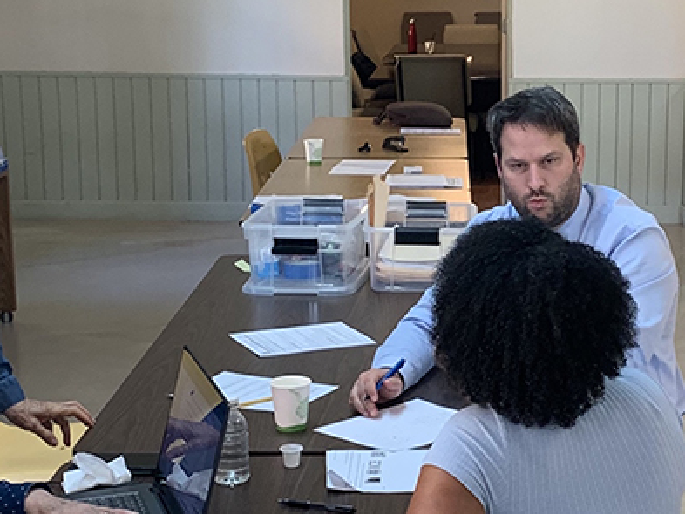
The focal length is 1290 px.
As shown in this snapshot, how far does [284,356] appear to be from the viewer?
2.99 meters

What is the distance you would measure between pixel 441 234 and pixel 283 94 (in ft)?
15.3

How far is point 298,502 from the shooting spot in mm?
2152

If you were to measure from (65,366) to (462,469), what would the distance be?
12.9 ft

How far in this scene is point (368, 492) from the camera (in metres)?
2.19

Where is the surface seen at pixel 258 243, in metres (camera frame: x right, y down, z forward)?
(-0.23, -0.04, 3.59)

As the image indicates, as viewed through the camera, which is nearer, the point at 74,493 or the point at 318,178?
the point at 74,493

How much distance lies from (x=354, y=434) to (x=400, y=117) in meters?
4.22

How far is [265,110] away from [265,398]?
5624mm

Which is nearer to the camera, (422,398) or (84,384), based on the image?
(422,398)

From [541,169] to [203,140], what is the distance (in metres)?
5.71

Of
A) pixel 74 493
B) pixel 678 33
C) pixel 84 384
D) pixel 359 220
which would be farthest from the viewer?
pixel 678 33

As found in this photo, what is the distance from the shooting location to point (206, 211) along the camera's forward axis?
831cm

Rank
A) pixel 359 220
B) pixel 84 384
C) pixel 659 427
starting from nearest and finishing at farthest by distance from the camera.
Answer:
pixel 659 427, pixel 359 220, pixel 84 384

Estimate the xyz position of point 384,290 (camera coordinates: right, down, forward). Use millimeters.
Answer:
(116, 92, 3567)

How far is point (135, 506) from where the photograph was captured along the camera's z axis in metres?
2.13

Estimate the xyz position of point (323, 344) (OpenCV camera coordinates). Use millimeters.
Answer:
(-45, 208, 3081)

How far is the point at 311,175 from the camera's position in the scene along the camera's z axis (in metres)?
5.33

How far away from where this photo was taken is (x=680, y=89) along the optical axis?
784cm

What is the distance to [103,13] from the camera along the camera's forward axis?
8135 millimetres

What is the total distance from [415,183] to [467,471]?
336 cm

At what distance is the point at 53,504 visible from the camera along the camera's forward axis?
206cm

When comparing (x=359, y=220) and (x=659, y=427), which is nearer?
(x=659, y=427)
